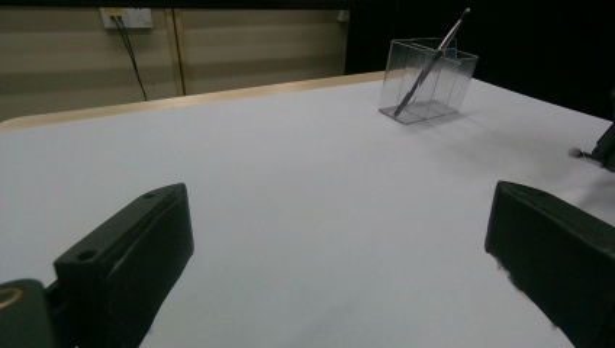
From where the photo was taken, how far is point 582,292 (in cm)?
6.5

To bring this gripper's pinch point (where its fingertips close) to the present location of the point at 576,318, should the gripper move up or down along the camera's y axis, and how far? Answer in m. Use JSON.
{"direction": "down", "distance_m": 0.023}

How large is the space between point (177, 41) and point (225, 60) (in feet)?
0.777

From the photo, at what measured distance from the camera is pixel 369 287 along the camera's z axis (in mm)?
208

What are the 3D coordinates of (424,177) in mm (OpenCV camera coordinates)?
(121, 3, 329)

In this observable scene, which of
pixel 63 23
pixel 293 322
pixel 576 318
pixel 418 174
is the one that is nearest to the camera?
pixel 576 318

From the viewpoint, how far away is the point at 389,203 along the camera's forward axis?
0.287 meters

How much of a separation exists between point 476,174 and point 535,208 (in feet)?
0.963

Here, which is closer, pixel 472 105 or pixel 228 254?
pixel 228 254

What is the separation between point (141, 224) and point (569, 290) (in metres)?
0.094

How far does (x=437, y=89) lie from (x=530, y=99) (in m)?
0.267

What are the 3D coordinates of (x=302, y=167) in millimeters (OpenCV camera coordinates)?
(-6, -7, 327)

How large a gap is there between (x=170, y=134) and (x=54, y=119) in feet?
0.637

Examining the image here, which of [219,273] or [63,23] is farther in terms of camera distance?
[63,23]

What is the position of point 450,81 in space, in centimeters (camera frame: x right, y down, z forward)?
(19.9, -12.9, 43.8)

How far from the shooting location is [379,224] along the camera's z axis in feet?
0.863

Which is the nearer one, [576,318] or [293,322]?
[576,318]

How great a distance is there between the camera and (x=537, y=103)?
1.810ft

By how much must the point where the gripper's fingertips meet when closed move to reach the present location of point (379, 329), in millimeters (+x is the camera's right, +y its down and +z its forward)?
(32, 84, 71)

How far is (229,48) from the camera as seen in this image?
152.1 centimetres

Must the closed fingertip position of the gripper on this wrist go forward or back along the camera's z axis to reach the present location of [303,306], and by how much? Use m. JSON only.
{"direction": "forward", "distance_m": 0.080}

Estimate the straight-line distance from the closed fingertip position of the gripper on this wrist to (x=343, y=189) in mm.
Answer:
188

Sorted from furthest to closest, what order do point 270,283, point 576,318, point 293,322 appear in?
1. point 270,283
2. point 293,322
3. point 576,318

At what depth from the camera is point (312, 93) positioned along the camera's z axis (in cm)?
51.4

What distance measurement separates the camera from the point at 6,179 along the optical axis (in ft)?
0.902

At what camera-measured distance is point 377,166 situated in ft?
1.116

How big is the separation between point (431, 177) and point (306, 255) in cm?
17.4
